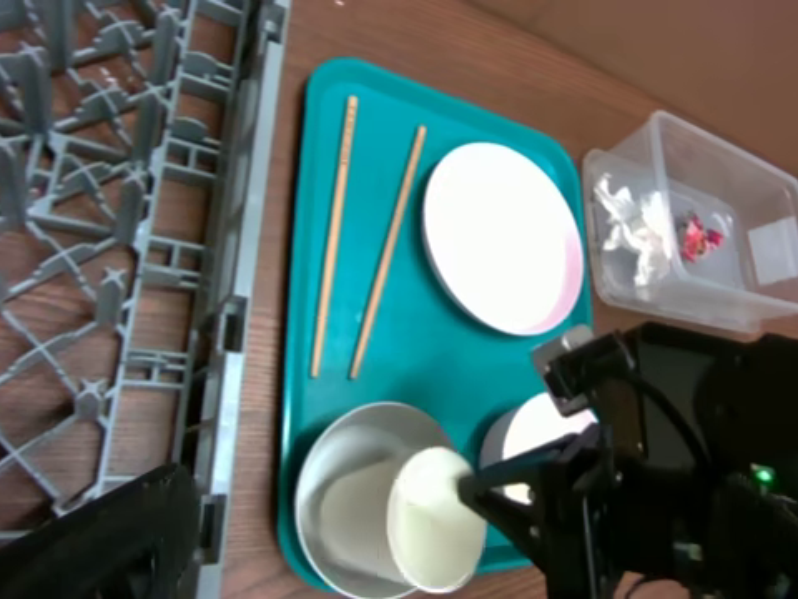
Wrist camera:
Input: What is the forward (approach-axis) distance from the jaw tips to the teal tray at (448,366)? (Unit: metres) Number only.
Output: 0.310
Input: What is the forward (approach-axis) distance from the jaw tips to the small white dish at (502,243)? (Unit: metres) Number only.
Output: 0.415
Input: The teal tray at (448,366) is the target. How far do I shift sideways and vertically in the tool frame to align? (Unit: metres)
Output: left by 0.009, then down by 0.176
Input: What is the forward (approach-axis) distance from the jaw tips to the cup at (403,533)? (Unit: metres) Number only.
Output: 0.143
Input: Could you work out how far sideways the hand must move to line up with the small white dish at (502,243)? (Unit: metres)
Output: right by 0.042
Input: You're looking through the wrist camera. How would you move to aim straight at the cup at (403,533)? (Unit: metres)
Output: left by 0.031, then down by 0.177
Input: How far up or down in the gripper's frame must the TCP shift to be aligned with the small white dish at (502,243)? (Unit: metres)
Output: down by 0.106
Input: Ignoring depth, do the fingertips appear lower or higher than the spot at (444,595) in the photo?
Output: higher
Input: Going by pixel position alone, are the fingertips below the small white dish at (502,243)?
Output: yes
